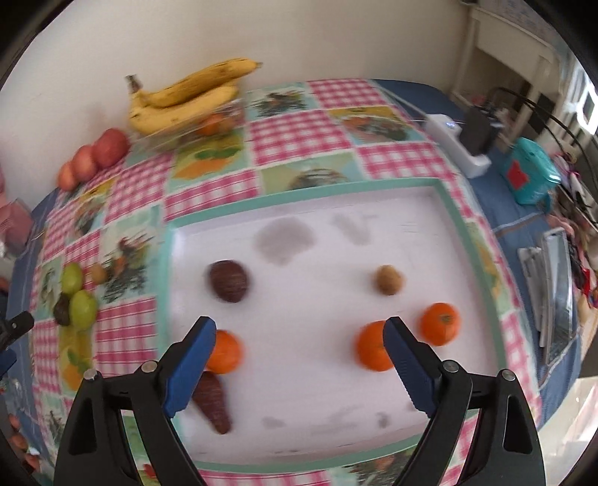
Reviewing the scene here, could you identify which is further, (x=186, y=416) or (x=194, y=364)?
(x=186, y=416)

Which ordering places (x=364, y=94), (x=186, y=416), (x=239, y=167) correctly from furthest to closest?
(x=364, y=94) → (x=239, y=167) → (x=186, y=416)

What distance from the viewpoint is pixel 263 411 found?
0.156m

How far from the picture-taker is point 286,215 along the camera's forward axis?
22.6 cm

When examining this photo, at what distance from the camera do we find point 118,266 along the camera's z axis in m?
0.223

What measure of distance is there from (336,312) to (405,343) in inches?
4.12

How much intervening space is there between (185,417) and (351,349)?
0.160 metres

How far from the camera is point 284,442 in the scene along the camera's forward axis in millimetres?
143

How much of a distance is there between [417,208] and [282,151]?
17.1 centimetres

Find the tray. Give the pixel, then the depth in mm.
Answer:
[454, 209], 192 mm

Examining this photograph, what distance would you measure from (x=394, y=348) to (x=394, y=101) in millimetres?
420

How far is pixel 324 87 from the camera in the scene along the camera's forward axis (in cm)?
34.2

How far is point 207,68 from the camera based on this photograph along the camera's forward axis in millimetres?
232

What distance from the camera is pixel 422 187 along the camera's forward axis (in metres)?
0.214

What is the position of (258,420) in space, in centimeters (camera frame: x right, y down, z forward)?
(-3.3, 13.5, 15.2)

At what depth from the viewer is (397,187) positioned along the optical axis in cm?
21.2

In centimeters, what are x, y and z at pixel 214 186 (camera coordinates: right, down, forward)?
(-9.8, -8.3, 24.7)

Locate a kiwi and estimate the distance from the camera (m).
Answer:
[389, 279], 0.173 m

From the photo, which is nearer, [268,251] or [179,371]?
[179,371]
